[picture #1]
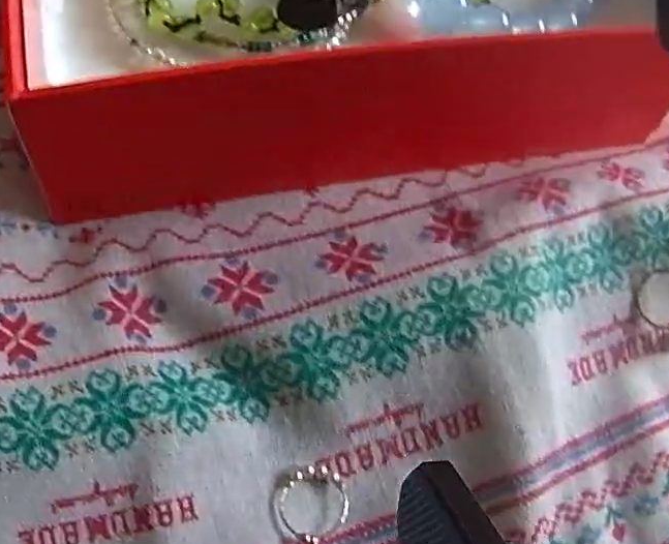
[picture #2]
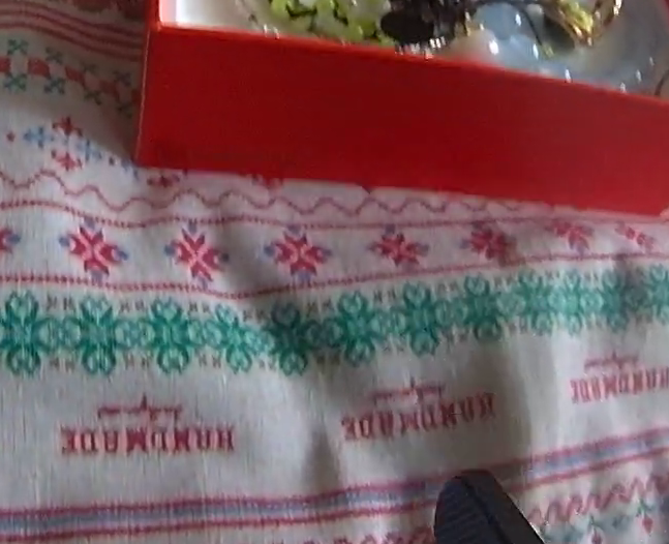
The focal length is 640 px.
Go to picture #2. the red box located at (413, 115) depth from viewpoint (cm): 19.2
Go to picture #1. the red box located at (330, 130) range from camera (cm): 17.4
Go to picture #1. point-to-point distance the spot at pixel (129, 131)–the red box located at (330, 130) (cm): 4.7
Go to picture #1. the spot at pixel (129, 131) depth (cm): 15.5
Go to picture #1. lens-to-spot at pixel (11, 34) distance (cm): 14.0
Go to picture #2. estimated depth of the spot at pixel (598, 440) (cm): 20.4
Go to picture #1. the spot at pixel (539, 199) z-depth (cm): 20.0
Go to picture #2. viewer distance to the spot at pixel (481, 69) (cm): 17.8
